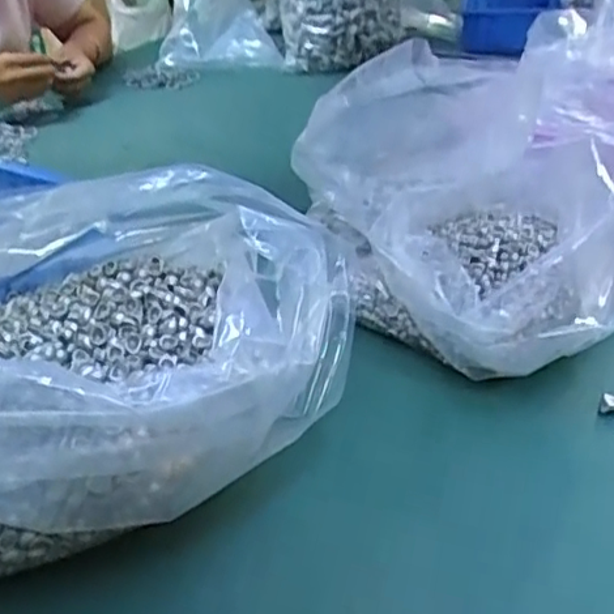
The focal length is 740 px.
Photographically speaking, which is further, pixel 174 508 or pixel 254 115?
pixel 254 115

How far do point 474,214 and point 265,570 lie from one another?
36.1 centimetres

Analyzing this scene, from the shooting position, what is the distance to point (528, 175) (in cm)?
59.4

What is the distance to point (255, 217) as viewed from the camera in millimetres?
470

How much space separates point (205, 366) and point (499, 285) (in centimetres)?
22.5

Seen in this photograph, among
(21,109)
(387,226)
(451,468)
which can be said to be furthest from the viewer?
(21,109)

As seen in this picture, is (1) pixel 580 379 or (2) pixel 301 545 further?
(1) pixel 580 379

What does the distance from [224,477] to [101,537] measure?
0.074 meters

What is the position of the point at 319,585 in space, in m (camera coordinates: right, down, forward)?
(0.007, 0.153, 0.408)

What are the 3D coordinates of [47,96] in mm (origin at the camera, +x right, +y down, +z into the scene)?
(-394, -321, 1131)

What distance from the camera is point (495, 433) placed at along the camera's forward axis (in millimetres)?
496

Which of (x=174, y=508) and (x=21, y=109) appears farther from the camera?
(x=21, y=109)

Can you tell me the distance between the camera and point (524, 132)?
0.581 metres

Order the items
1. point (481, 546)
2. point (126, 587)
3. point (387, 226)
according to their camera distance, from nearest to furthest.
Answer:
point (126, 587) < point (481, 546) < point (387, 226)

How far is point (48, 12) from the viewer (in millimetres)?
1305

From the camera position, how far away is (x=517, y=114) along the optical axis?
57.4 centimetres

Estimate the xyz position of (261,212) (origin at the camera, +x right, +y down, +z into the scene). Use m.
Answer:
(-0.029, -0.061, 0.473)

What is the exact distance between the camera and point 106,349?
45.2 centimetres

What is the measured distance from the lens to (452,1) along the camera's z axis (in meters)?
1.241

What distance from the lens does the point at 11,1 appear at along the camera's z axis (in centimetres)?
123.1

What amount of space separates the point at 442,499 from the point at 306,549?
3.62 inches

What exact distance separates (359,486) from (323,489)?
0.076 ft

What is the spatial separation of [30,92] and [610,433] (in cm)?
94.4
